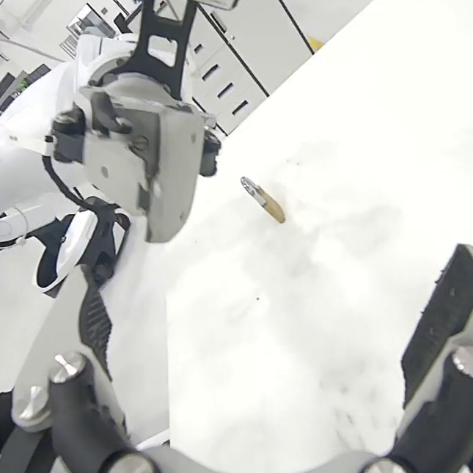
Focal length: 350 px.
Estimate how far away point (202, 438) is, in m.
0.320
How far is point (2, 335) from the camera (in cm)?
292.4
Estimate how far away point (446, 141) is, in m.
0.304
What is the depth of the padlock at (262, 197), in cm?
40.6
